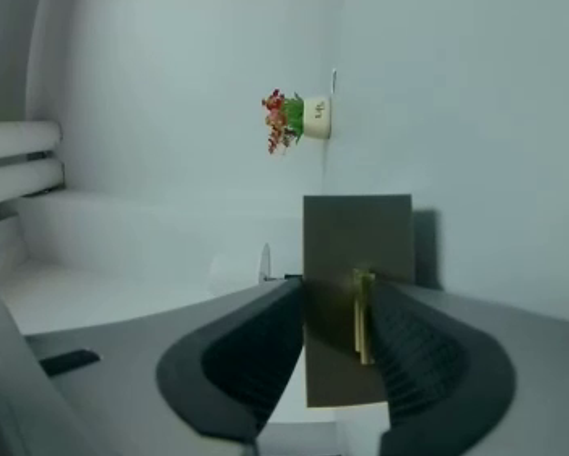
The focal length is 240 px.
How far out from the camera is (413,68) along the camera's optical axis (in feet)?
0.412

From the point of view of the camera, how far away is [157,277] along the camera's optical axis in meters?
1.268

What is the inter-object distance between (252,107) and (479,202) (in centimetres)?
118.7

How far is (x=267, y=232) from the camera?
1.081 meters

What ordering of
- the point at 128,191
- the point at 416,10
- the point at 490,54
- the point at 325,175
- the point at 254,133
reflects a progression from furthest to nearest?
the point at 128,191, the point at 254,133, the point at 325,175, the point at 416,10, the point at 490,54

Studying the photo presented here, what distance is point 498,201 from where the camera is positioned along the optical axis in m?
0.068

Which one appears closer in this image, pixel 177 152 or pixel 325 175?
pixel 325 175

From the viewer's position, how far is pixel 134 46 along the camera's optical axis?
1.002m

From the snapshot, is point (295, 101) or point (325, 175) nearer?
point (295, 101)

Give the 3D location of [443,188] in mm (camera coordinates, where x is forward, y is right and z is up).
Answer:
(106, 80, 17)

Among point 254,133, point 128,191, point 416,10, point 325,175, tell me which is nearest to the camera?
point 416,10

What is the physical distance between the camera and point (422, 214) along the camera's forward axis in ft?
0.427

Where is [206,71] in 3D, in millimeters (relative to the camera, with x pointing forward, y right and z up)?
(1039, -422, 742)

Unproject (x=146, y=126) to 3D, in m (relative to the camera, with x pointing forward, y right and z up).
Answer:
(1.179, -0.763, 0.495)

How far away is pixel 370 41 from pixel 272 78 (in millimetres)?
966

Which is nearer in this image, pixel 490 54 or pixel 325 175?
pixel 490 54

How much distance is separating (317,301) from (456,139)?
107mm

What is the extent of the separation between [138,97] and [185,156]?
420 mm

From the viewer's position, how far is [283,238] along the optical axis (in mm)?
1081

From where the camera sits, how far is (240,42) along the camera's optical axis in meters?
0.966

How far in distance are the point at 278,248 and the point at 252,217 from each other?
0.176 metres

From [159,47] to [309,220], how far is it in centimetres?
142.8

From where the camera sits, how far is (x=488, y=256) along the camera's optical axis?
7.6 cm
